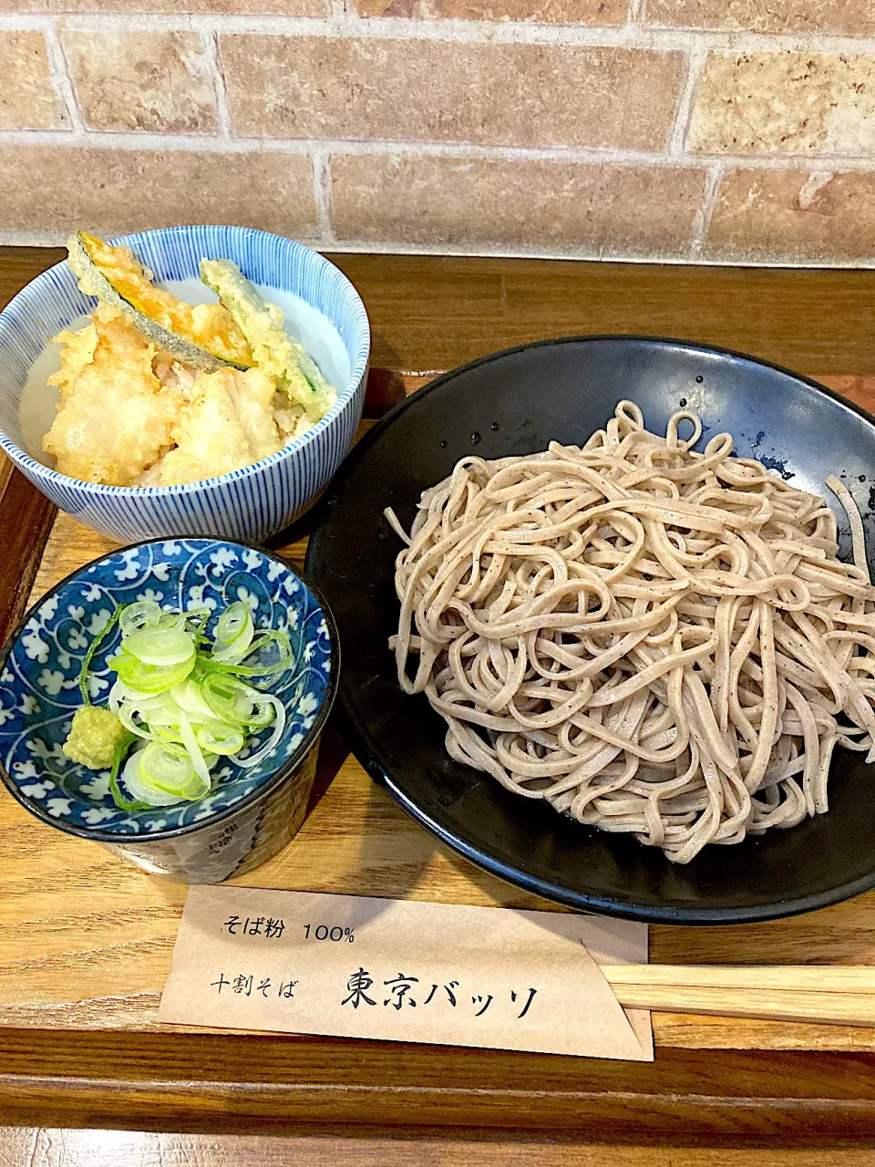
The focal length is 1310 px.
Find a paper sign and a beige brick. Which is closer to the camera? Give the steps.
Paper sign: pixel (405, 971), depth ≈ 35.6 cm
Beige brick: pixel (449, 91), depth ≈ 49.8 cm
Depths: 35.6 < 49.8
Closer: paper sign
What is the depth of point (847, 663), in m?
0.396
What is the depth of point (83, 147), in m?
0.520
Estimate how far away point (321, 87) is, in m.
0.498
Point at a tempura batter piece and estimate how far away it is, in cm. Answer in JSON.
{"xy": [108, 405], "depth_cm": 40.9}
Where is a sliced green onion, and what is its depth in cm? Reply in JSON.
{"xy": [187, 698], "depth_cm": 35.7}
